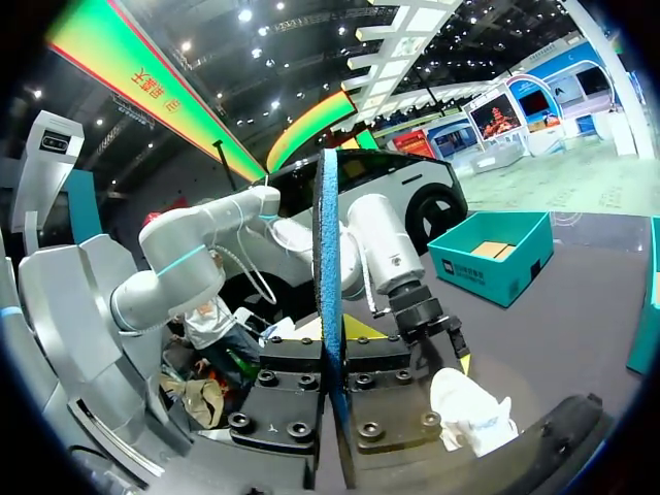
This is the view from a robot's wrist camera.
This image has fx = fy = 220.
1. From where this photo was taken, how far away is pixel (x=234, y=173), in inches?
Close to 247.7 in.
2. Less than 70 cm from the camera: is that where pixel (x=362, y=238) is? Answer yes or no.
yes
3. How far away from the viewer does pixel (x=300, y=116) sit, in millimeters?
Depth: 6466 mm.
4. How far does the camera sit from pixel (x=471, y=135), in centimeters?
The camera is 604.8 cm from pixel (x=471, y=135).
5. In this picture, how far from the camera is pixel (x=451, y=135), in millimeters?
I'd say 6212 mm.
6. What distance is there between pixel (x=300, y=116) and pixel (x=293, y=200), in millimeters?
roughly 5194 mm
